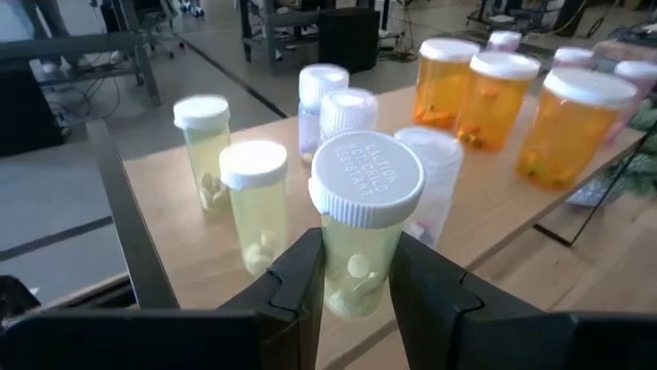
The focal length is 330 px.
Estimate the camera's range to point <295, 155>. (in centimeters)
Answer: Approximately 24.7 cm.
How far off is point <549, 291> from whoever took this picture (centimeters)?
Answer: Roughly 33.4 cm.
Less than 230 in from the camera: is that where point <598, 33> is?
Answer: Yes
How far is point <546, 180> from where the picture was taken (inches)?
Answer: It's 8.8 in away.
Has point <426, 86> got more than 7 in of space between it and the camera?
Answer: Yes
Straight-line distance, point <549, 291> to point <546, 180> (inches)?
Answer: That's roughly 6.9 in.
